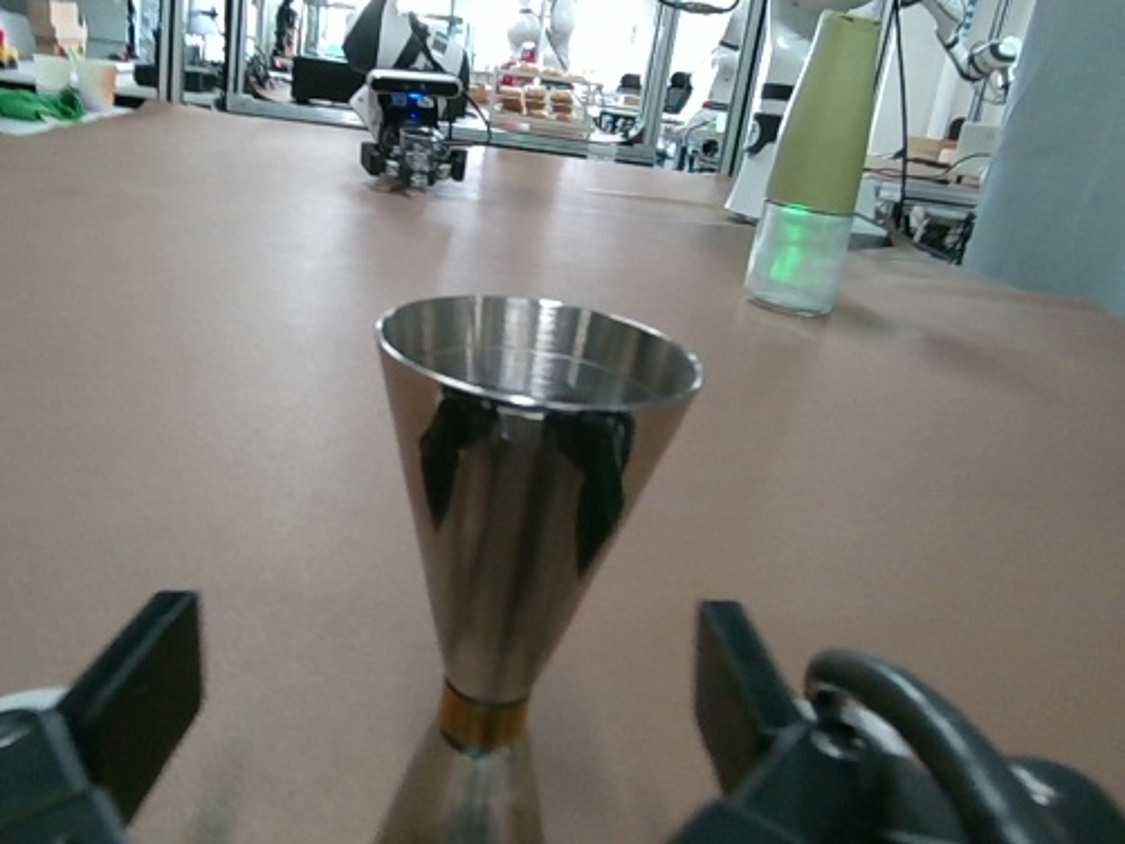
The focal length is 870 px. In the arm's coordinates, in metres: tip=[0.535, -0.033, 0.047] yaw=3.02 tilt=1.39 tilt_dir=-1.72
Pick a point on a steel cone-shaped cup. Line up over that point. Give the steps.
Steel cone-shaped cup: at (540, 485)
Going straight down, the gripper lands at: (448, 644)
Offset right in the image: about 0.014 m
Offset up in the image: about 0.005 m
Image right, in the arm's axes = (cos(yaw), sin(yaw)) = (cos(3.02), sin(3.02)) = (-0.993, 0.121)
Image up, in the arm's axes = (-sin(yaw), cos(yaw)) = (-0.121, -0.993)
Move = offset right * image right + offset up * image up = 0.014 * (-0.993, 0.121) + 0.005 * (-0.121, -0.993) = (-0.015, -0.003) m
New position = tip + move = (0.535, -0.033) + (-0.015, -0.003) = (0.520, -0.036) m
Length of the move = sqrt((-0.015)^2 + (-0.003)^2) = 0.015 m
Already lined up (within 0.02 m)? 0.015 < 0.02, so yes
